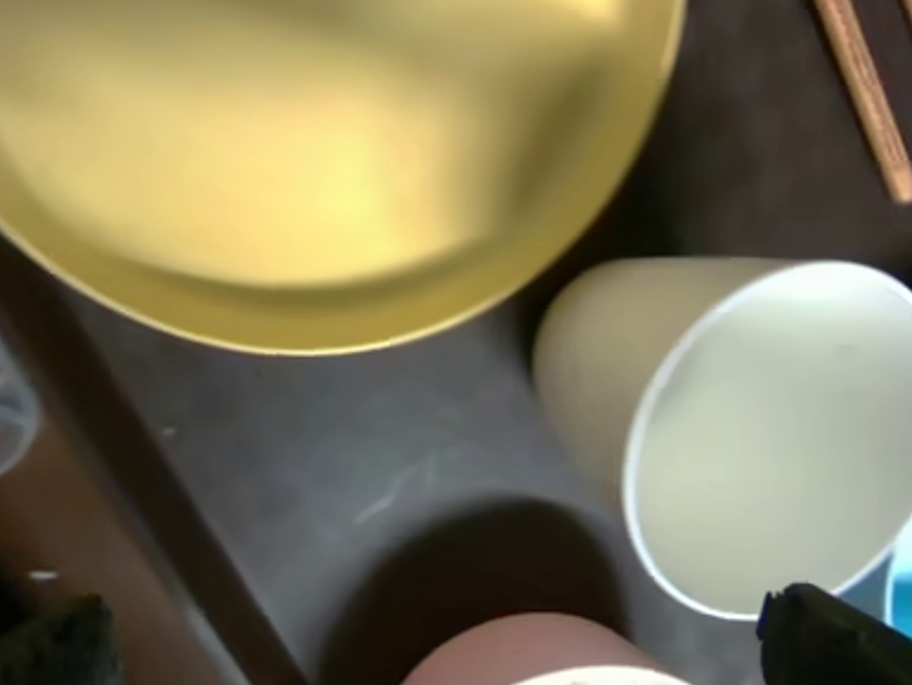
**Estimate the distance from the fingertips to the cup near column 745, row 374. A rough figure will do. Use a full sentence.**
Measured at the fingertips, my distance to the cup near column 745, row 374 is 15 cm.

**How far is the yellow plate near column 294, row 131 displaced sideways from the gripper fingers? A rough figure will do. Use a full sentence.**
The left-right offset of the yellow plate near column 294, row 131 with respect to the end effector is 4 cm to the left.

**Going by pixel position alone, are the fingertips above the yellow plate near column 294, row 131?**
No.

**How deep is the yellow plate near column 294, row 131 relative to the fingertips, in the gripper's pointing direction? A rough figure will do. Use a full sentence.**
The forward offset of the yellow plate near column 294, row 131 from the gripper's fingertips along the tool axis is 13 cm.

